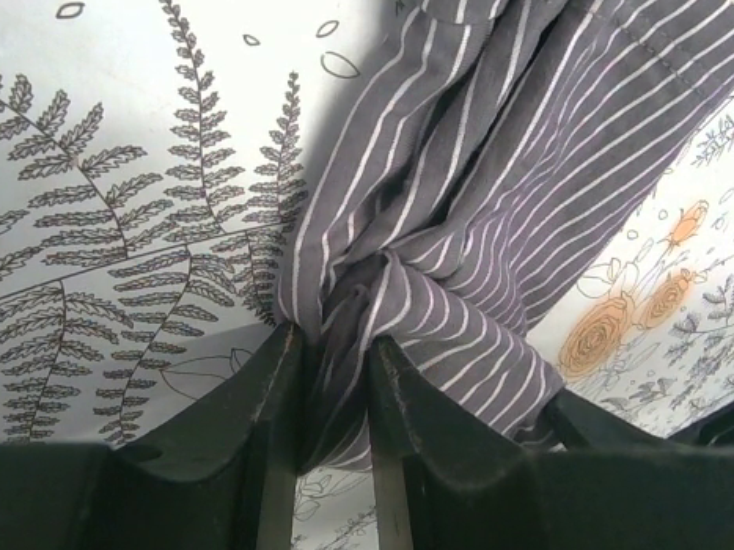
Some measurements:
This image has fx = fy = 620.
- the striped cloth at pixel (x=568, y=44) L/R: right
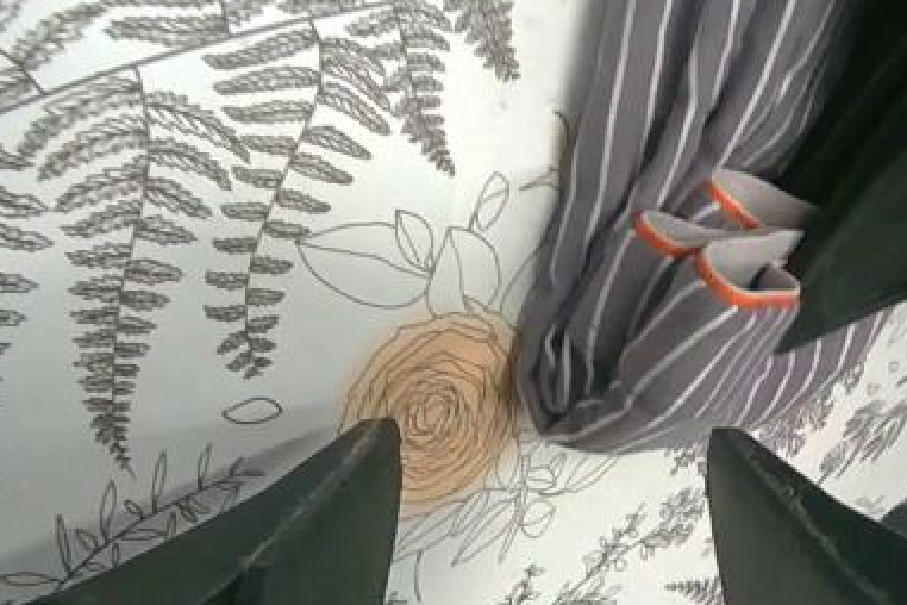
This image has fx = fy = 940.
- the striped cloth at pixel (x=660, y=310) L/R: right
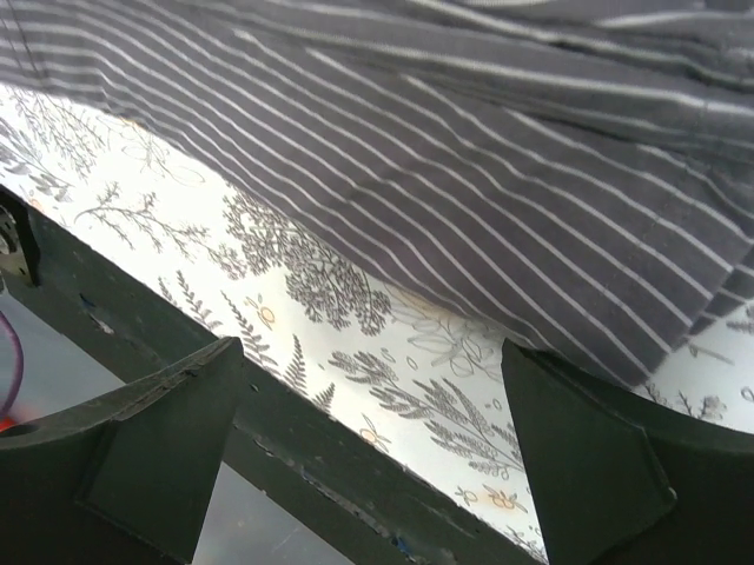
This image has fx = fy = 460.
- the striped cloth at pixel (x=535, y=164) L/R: right
